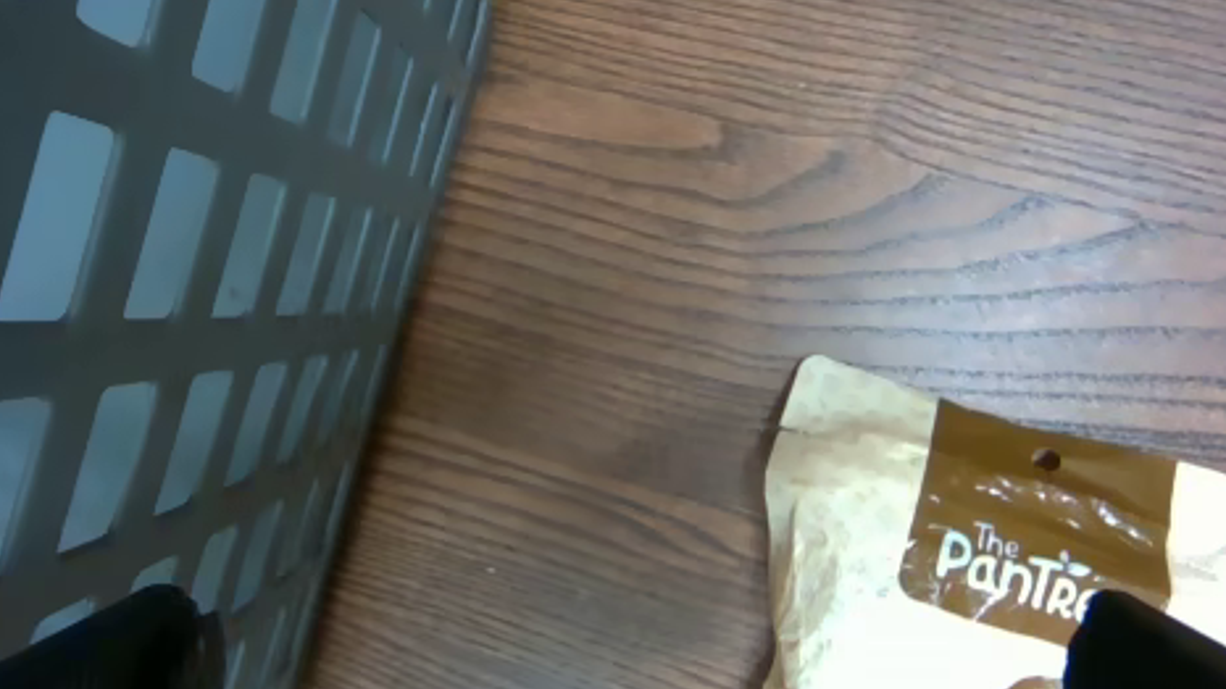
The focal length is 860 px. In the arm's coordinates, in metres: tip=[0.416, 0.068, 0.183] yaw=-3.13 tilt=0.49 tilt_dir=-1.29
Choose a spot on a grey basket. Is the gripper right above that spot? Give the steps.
Grey basket: pixel (64, 206)
Where the gripper would land: (692, 450)
Gap right in the picture: about -0.071 m
Gap up in the picture: about 0.050 m
Picture right, in the arm's axes = (cos(yaw), sin(yaw)) = (cos(-3.13), sin(-3.13)) = (-1.000, -0.012)
Picture up, in the arm's axes = (-sin(yaw), cos(yaw)) = (0.012, -1.000)
Move = gap right * picture right + gap up * picture up = -0.071 * (-1.000, -0.012) + 0.050 * (0.012, -1.000) = (0.072, -0.049) m
Goal = tip + move = (0.416, 0.068) + (0.072, -0.049) = (0.488, 0.019) m
Distance to move = sqrt(0.072^2 + (-0.049)^2) = 0.087 m
Lined up (within 0.02 m)? 0.087 >= 0.02, so no
